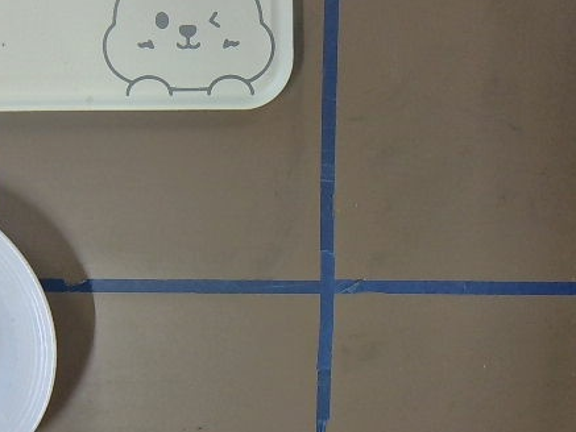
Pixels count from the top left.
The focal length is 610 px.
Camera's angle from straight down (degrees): 6
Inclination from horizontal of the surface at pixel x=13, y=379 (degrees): 27
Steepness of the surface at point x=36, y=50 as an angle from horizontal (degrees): 0
